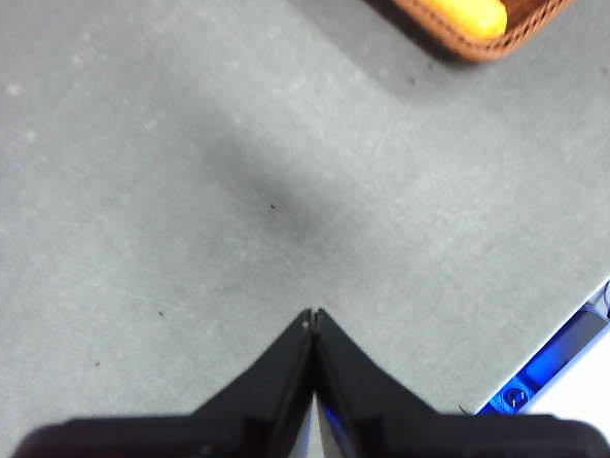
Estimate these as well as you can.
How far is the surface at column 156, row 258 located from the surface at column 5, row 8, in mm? Approximately 401 millimetres
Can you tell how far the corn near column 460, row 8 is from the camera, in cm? Approximately 43 centimetres
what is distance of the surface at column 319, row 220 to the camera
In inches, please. Approximately 17 inches
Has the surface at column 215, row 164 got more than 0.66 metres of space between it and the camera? No
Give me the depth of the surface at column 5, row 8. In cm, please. Approximately 59 centimetres
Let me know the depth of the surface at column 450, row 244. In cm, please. Approximately 42 centimetres
